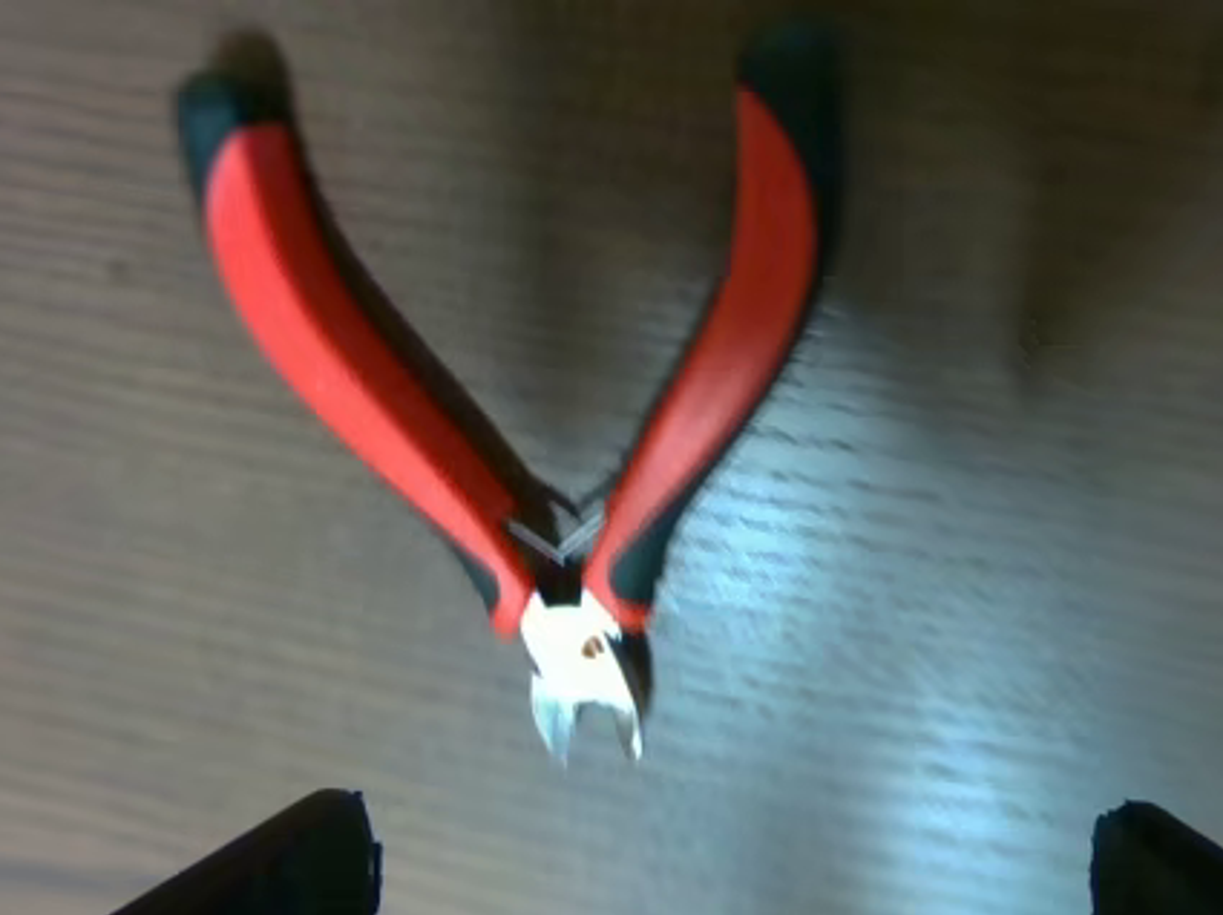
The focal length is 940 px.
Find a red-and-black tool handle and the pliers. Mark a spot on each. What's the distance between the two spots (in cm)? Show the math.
Red-and-black tool handle: at (323, 346), depth ≈ 12.4 cm
Pliers: at (568, 594), depth ≈ 13.9 cm
Difference in the image plane ≈ 4.5 cm
Depth difference = 13.9 - 12.4 = 1.5 cm
Straight-line distance = √(difference in the image plane² + depth difference²) = √(4.5² + 1.5²) = 4.7 cm
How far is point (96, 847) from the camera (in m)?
0.189
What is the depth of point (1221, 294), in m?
0.118
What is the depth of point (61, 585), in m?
0.163
